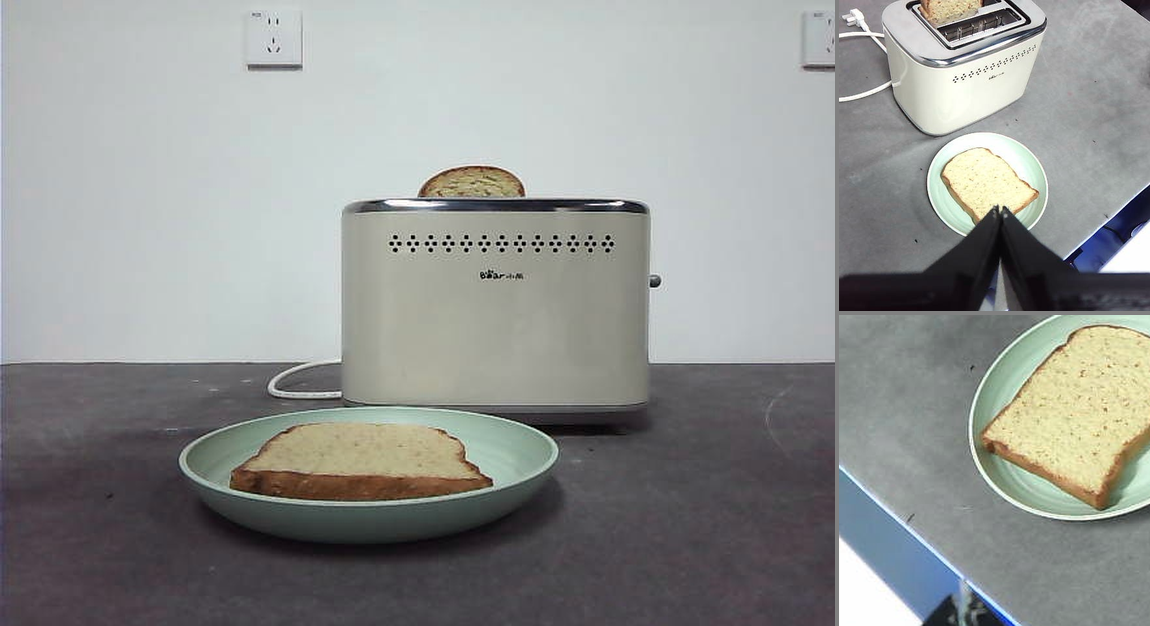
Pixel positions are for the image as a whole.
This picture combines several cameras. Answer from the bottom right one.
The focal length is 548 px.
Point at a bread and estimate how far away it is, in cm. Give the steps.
Pixel: (1087, 405)
Edges: (1039, 477), (1137, 332)
Size in pixels = √((1137 - 1039)² + (477 - 332)²) = 175 px
Physical size ≈ 14.0 cm
Depth = focal length × physical size / size in pixels = 548 × 14.0 / 175 = 43.8 cm
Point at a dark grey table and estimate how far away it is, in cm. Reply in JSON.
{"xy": [928, 333], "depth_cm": 56.0}
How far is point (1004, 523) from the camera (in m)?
0.433
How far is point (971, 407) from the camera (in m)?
0.498
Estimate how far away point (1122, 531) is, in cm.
39.2
